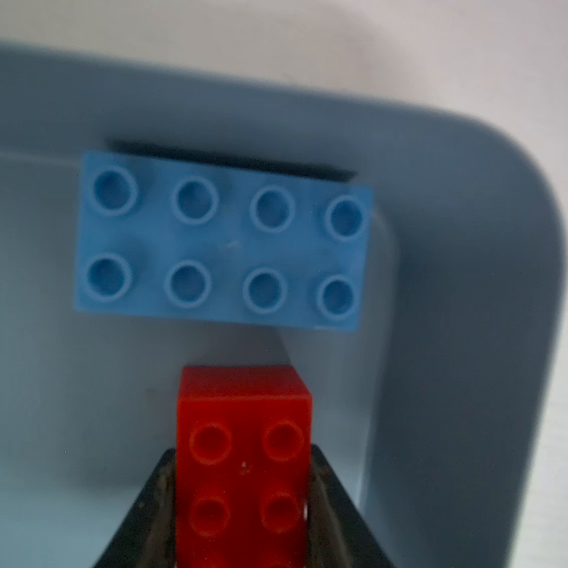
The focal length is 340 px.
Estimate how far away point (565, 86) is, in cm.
10.1
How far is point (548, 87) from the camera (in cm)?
10.1
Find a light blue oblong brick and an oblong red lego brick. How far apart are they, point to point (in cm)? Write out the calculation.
Light blue oblong brick: pixel (222, 244), depth ≈ 7.2 cm
Oblong red lego brick: pixel (243, 476), depth ≈ 8.0 cm
Offset in the image plane ≈ 5.1 cm
Depth offset = 8.0 - 7.2 = 0.8 cm
Total distance = sqrt(offset in the image plane^2 + depth offset^2) = sqrt(5.1^2 + 0.8^2) = 5.2 cm
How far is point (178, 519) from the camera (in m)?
0.078
